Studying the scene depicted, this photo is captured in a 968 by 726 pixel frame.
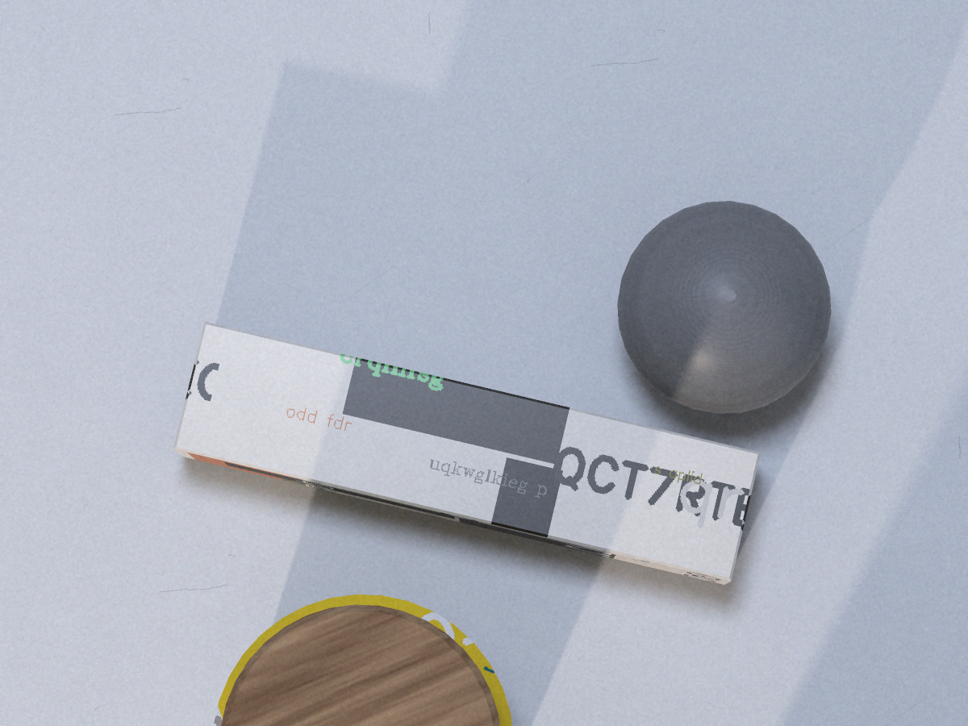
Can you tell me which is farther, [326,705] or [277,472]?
[277,472]

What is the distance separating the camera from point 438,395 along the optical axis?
114.5 cm

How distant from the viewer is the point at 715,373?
3.689 ft

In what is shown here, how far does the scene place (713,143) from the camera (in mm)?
1189

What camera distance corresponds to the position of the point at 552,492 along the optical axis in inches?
44.96

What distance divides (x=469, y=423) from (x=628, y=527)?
0.06 meters

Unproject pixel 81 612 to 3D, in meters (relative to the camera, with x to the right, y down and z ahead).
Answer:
(-0.129, 0.080, 1.175)

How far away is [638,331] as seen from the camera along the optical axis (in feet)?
3.72

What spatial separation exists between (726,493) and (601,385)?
6.4 cm

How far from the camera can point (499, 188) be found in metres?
1.19

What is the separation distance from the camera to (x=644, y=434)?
3.752ft

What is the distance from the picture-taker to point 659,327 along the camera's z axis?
112.5 cm

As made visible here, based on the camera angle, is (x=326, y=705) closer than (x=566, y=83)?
Yes

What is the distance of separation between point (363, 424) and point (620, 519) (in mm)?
85

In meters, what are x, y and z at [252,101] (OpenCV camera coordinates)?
(-0.075, -0.085, 1.191)

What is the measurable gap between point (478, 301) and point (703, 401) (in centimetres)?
9.1
